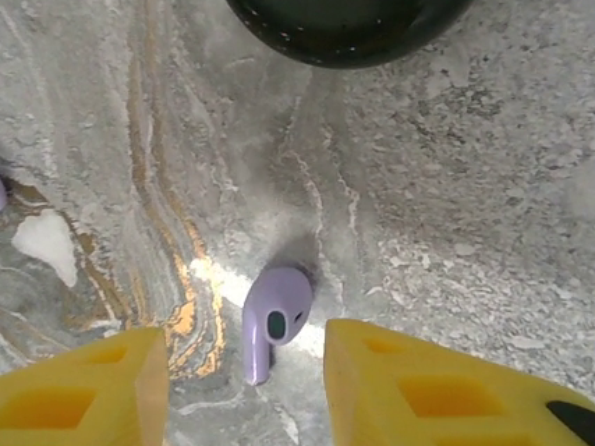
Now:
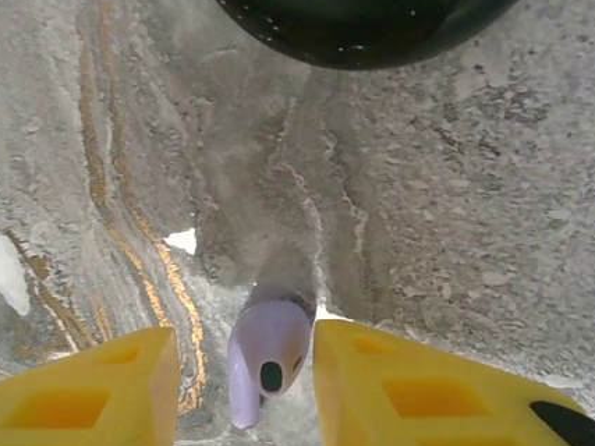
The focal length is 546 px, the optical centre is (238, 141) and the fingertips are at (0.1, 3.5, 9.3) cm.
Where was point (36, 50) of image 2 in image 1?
[95, 60]
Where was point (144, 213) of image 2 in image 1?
[176, 195]
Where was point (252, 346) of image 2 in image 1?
[263, 310]
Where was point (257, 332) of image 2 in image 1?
[267, 298]
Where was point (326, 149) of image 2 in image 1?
[325, 139]
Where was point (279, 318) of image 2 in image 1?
[286, 285]
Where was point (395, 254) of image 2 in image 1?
[382, 228]
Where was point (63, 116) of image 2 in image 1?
[114, 113]
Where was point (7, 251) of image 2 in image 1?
[61, 229]
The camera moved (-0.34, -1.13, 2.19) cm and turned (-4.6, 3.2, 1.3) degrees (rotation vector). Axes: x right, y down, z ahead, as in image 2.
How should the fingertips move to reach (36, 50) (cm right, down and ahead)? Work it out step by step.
Same point in image 1: (95, 60)
Lens distortion: small
Without the rotation = (95, 60) rotated by (4.6, -3.2, -1.3) degrees = (57, 17)
Parallax in y = 17 - 50 = -33 px
Pixels from centre = 17 - 141 = -124 px
Depth = (focal length * move down - pixels from centre * move ahead) / parallax = (546 * (-1.13) - (-124) * 2.19) / (-33) = (-616.98 - (-271.56)) / (-33) = -345.42 / (-33) = 10.5 cm
Right of the camera = (x - centre x) * depth / focal length = (36 - 238) * 10.5 / 546 = -3.9 cm
Down from the camera = (y - centre y) * depth / focal length = (50 - 141) * 10.5 / 546 = -1.8 cm
From the fingertips = (right, down, depth) - fingertips = (-3.9, -1.8, 10.5) - (0.1, 3.5, 9.3) = (-4.0, -5.3, 1.2) cm
Would the fingertips close on that exact spot? no
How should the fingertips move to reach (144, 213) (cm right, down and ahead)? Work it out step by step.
Same point in image 1: (176, 195)
Lens distortion: small
Without the rotation = (176, 195) rotated by (4.6, -3.2, -1.3) degrees = (146, 153)
Parallax in y = 153 - 213 = -60 px
Pixels from centre = 153 - 141 = 12 px
Depth = (focal length * move down - pixels from centre * move ahead) / parallax = (546 * (-1.13) - 12 * 2.19) / (-60) = (-616.98 - 26.28) / (-60) = -643.26 / (-60) = 10.7 cm
Right of the camera = (x - centre x) * depth / focal length = (144 - 238) * 10.7 / 546 = -1.8 cm
Down from the camera = (y - centre y) * depth / focal length = (213 - 141) * 10.7 / 546 = 1.4 cm
From the fingertips = (right, down, depth) - fingertips = (-1.8, 1.4, 10.7) - (0.1, 3.5, 9.3) = (-1.9, -2.1, 1.4) cm
Would the fingertips close on that exact spot? no
